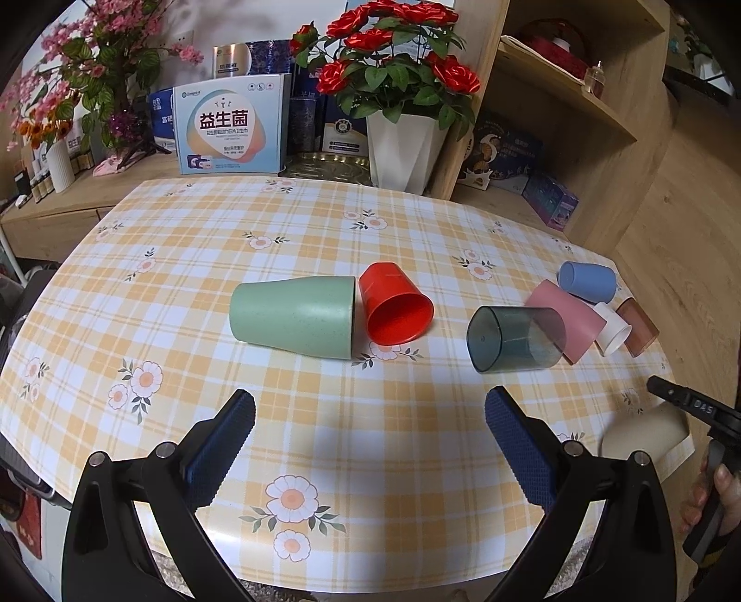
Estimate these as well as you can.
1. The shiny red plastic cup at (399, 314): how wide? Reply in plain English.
The estimated width of the shiny red plastic cup at (399, 314) is 2.4 in.
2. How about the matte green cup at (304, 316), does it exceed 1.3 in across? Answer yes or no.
yes
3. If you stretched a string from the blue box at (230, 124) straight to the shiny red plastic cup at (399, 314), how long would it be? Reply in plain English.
A straight line from the blue box at (230, 124) to the shiny red plastic cup at (399, 314) would be 21.9 in long.
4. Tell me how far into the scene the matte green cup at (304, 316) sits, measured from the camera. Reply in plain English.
The matte green cup at (304, 316) appears at a camera distance of 8.5 in.
